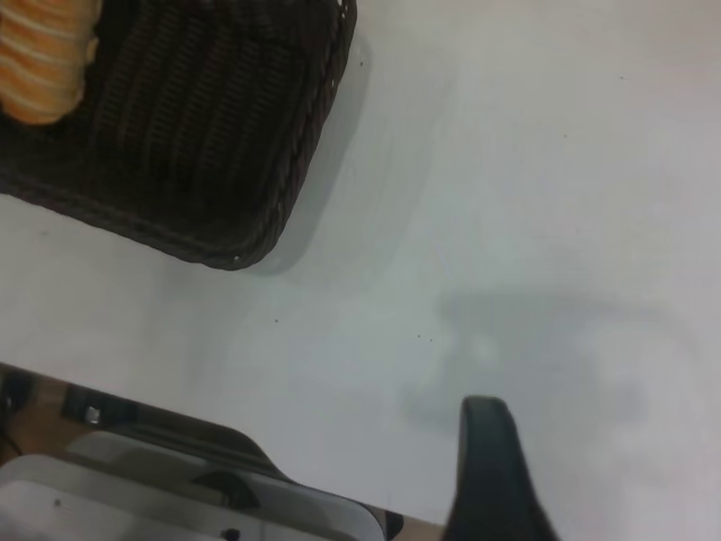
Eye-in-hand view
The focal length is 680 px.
depth at the bread at pixel column 39, row 63 (mm) = 467
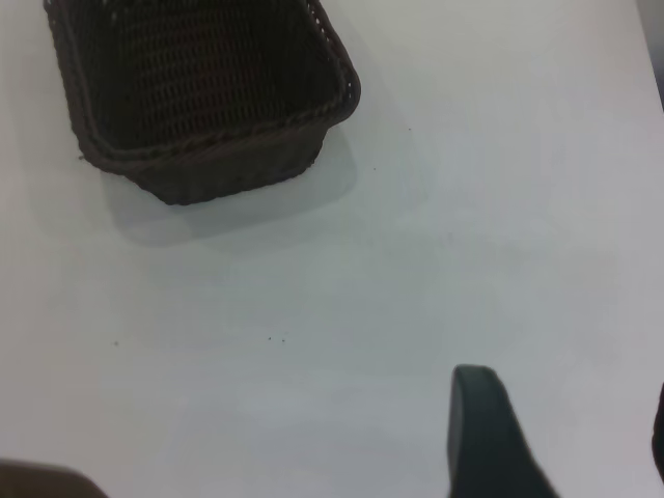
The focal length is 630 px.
depth at pixel column 369, row 468 (mm) = 422
